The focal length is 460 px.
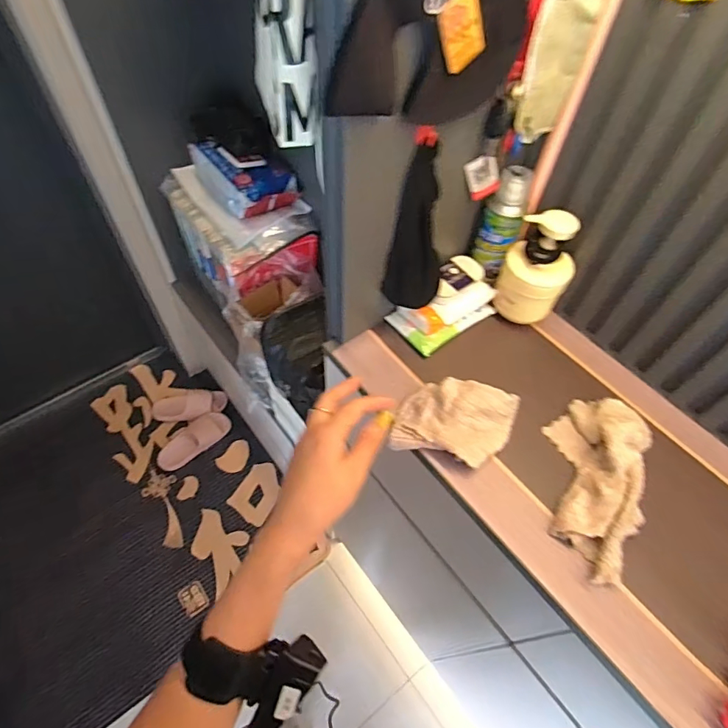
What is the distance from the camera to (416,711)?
3.613ft

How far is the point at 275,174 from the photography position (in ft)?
3.310

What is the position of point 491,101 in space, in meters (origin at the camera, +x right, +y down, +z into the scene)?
(0.119, -0.246, 0.450)

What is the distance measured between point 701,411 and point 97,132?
1176 millimetres

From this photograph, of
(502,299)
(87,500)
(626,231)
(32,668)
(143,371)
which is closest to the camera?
(626,231)

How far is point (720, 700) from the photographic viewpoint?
1.258 ft

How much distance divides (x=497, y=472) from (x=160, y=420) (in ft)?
4.481

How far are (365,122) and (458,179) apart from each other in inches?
6.91

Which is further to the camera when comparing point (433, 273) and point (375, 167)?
point (433, 273)

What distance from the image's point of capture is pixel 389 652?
48.18 inches

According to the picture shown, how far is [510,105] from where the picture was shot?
1.471 ft

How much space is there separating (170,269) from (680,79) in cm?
122.8

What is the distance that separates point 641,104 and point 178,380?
166.7 cm

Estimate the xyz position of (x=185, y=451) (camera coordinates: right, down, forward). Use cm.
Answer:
(-58.9, 28.9, 149.1)

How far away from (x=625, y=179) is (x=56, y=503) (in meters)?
1.671

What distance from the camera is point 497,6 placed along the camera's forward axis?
0.377m

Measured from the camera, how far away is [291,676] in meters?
0.312

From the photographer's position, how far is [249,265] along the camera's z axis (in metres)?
1.020

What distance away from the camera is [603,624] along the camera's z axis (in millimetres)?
417

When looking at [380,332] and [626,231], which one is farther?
[380,332]

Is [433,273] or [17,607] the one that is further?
[17,607]

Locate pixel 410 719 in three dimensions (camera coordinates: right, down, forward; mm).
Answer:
(111, 864, 1085)

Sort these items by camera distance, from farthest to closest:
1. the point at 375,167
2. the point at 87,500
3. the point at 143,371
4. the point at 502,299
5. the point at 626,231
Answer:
the point at 143,371
the point at 87,500
the point at 502,299
the point at 626,231
the point at 375,167
